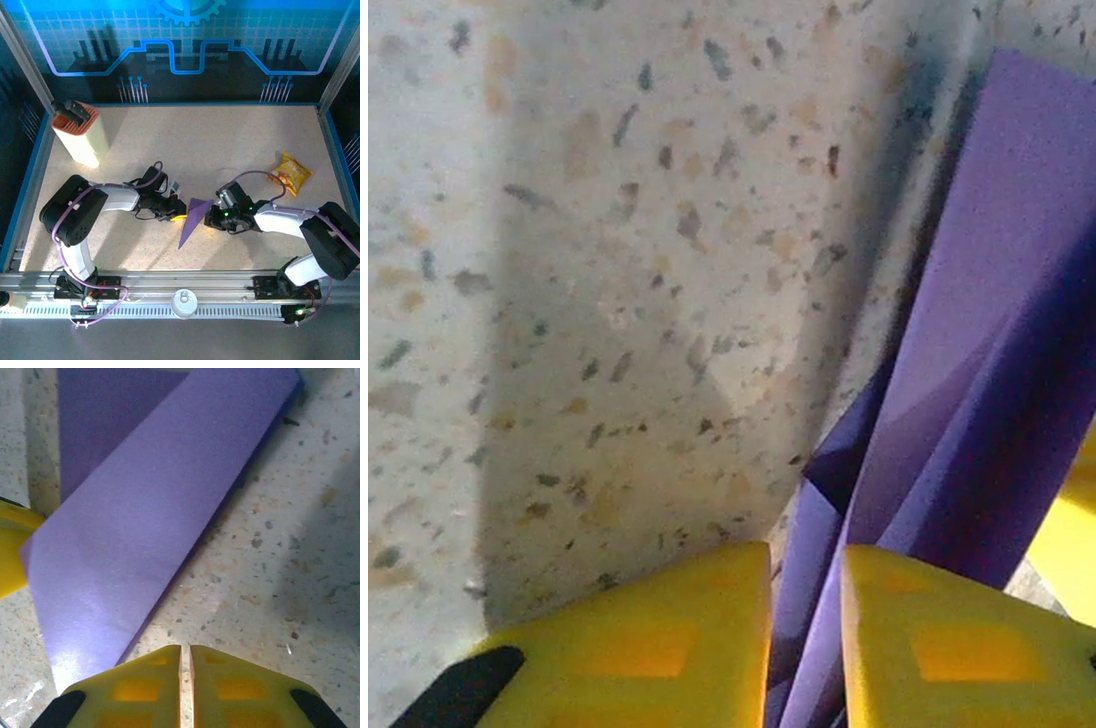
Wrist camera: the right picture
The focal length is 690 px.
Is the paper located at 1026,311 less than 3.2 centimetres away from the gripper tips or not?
no

